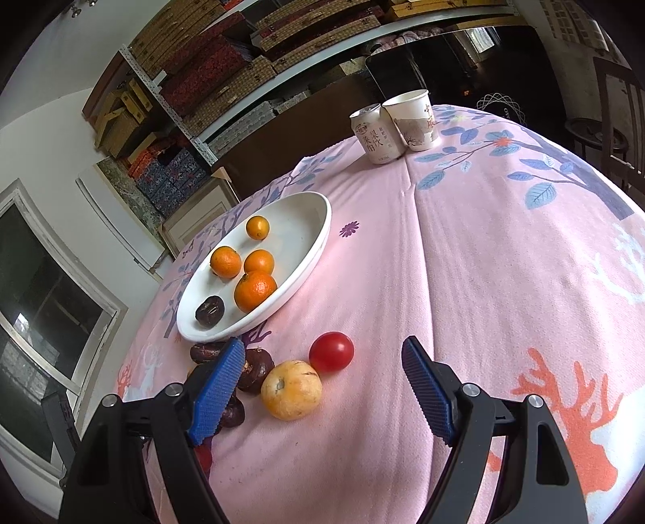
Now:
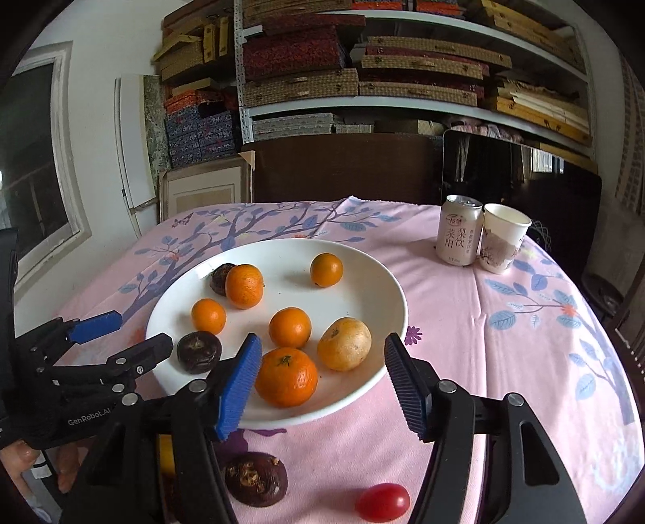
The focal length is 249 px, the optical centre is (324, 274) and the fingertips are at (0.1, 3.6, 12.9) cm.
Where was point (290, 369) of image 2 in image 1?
[249, 282]
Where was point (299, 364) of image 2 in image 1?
[254, 277]
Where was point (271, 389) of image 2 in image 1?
[242, 299]
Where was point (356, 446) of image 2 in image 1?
[317, 321]
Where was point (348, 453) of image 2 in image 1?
[312, 328]
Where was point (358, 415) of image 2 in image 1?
[315, 300]
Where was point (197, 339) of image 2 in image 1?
[205, 303]
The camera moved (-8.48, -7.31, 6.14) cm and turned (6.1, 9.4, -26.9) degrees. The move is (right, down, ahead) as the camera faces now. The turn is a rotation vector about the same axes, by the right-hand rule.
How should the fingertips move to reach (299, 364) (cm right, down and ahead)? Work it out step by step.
Match in image 1: (254, 277)
Lens distortion: small
Corrected for the turn = (254, 277) rotated by (-6.1, -9.4, 26.9) degrees = (209, 260)
Disparity in y = 260 - 364 = -104 px
Pixels from centre = 260 - 274 = -14 px
Depth = (focal length × move down - pixels from centre × move ahead) / disparity = (249 × (-7.31) - (-14) × 6.14) / (-104) = (-1820.19 - (-85.96)) / (-104) = -1734.23 / (-104) = 16.7 cm
Right of the camera ≈ -1.7 cm
Down from the camera ≈ 6.3 cm
From the fingertips = (right, down, depth) - fingertips = (-1.7, 6.3, 16.7) - (0.1, 3.6, 12.9) = (-1.8, 2.7, 3.8) cm
Between the fingers? no
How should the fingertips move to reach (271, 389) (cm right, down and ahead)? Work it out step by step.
Match in image 1: (242, 299)
Lens distortion: too large to triangulate
Estimated depth ≈ 14.8 cm
Right of the camera ≈ -3.5 cm
Down from the camera ≈ 7.5 cm
From the fingertips = (right, down, depth) - fingertips = (-3.5, 7.5, 14.8) - (0.1, 3.6, 12.9) = (-3.6, 3.9, 1.9) cm
Between the fingers? no
